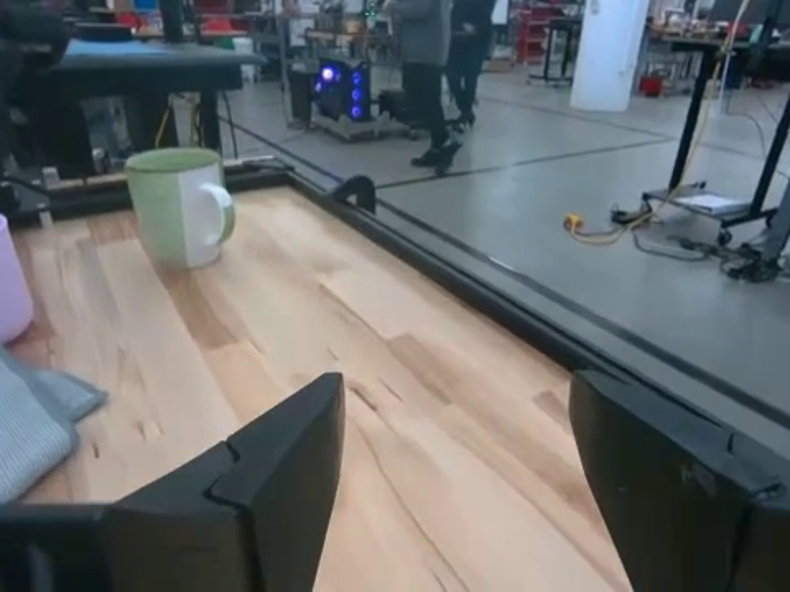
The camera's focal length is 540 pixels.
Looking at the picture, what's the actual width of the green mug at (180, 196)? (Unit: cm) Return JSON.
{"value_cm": 9.4}
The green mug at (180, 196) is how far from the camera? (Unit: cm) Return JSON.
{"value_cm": 49.1}
